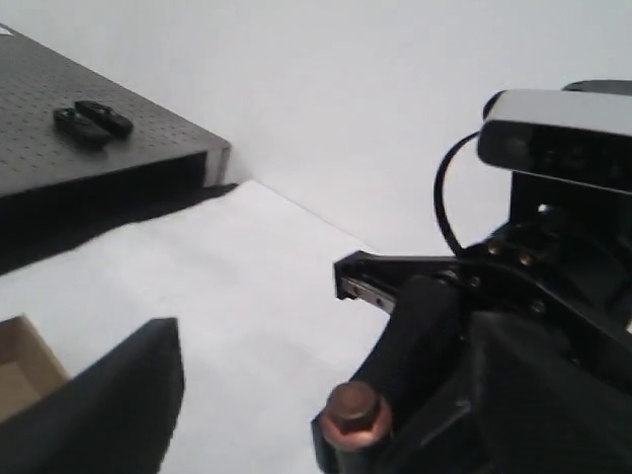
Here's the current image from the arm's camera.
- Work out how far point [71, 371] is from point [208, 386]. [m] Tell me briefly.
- Close to 0.120 metres.
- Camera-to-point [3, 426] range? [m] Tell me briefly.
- Estimated at 0.075 metres.
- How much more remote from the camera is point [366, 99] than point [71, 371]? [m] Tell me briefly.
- by 0.292 metres
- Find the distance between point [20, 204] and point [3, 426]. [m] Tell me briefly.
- roughly 0.580 metres
